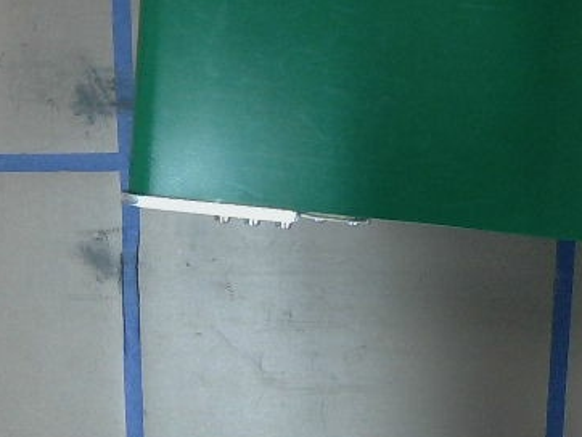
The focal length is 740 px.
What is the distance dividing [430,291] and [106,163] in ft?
0.635

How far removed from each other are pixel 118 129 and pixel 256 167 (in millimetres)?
112

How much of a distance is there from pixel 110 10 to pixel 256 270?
16.2cm

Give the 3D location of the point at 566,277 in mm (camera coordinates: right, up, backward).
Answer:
(153, -33, -406)

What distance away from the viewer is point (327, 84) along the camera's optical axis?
1.102ft

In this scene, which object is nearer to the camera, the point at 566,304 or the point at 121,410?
the point at 566,304

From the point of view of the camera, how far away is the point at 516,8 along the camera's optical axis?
12.89 inches

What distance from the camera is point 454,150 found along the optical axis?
33.5 centimetres

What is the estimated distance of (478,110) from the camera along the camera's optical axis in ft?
1.092

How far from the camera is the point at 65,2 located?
1.342 ft

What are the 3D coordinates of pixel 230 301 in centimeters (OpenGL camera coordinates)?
(-3.4, -4.7, -42.4)

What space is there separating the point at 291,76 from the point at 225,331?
162 mm

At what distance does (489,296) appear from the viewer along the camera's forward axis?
41.1 centimetres

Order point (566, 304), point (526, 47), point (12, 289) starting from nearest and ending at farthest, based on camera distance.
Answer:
point (526, 47) → point (566, 304) → point (12, 289)

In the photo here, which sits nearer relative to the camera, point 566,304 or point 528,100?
point 528,100

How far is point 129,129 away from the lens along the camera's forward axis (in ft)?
1.362

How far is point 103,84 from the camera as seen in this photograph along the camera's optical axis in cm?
41.3

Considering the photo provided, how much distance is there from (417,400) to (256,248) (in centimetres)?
12.7

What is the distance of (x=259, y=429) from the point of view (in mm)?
433

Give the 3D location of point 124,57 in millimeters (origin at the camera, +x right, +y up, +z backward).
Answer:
(-90, 87, -410)

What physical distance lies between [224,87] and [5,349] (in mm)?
216

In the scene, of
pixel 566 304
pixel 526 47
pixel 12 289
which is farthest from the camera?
pixel 12 289

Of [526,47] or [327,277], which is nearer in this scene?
[526,47]
